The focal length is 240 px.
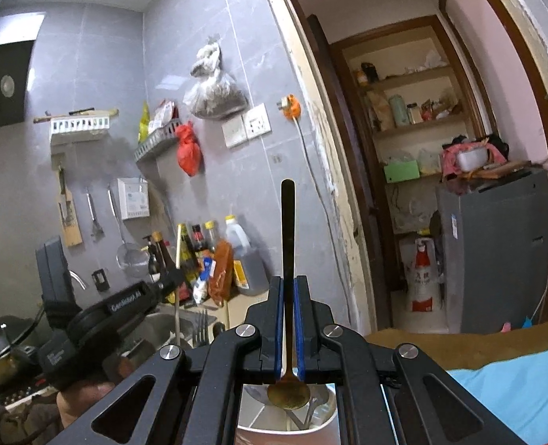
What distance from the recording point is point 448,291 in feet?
3.41

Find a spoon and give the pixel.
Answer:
(288, 272)

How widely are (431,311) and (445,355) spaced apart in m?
1.39

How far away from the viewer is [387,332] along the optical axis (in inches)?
13.95

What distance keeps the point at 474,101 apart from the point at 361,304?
160.3 centimetres

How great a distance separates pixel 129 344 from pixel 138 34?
1.49m

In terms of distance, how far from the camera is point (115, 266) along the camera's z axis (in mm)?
786

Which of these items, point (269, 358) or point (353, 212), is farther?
point (353, 212)

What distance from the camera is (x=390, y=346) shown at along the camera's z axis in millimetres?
314

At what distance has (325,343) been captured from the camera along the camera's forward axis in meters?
0.07

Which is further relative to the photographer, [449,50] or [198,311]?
[449,50]

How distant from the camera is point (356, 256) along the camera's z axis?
0.64 meters

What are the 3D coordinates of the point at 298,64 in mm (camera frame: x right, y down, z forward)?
(64, -441, 577)

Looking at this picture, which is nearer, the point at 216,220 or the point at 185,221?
the point at 216,220

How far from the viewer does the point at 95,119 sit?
25.75 inches

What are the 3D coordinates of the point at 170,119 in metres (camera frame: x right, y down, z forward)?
(-0.397, -0.386, 0.806)

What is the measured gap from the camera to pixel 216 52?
620mm

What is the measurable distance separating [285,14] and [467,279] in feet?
3.82
